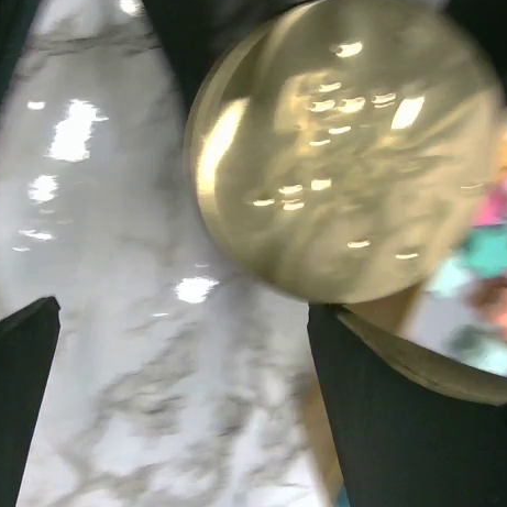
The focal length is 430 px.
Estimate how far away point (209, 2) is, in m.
0.165
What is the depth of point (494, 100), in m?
0.110
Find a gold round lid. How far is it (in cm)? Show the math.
Position in the image: (344, 127)
Edge pixels: (271, 284), (411, 3)
Size in the image = √((411 - 271)² + (284 - 3)²) = 314 px
Real size ≈ 7.9 cm
Distance = focal length × real size / size in the image = 430 × 7.9 / 314 = 10.8 cm
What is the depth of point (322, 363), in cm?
13.0
